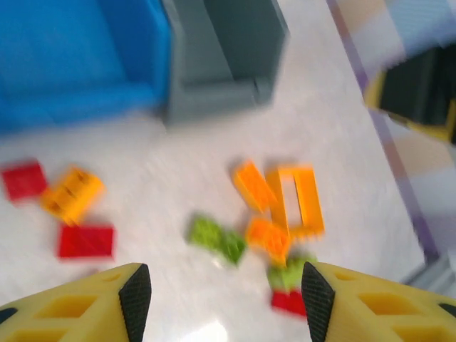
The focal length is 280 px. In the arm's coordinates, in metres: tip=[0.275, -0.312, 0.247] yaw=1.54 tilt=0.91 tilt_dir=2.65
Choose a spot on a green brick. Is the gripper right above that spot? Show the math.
Green brick: pixel (217, 239)
Spot straight below the gripper: (113, 271)
Gap right in the image ≈ 0.107 m
Gap up in the image ≈ 0.035 m
Image right, in the arm's axes = (cos(yaw), sin(yaw)) = (cos(1.54), sin(1.54)) = (0.031, 1.000)
Image up, in the arm's axes = (-sin(yaw), cos(yaw)) = (-1.000, 0.031)
Move = gap right × image right + gap up × image up = 0.107 × (0.031, 1.000) + 0.035 × (-1.000, 0.031) = (-0.032, 0.108) m
Target = tip + move = (0.275, -0.312) + (-0.032, 0.108) = (0.243, -0.204) m
Length of the move = √((-0.032)² + 0.108²) = 0.113 m
Lined up (within 0.02 m)? 0.113 ≥ 0.02, so no
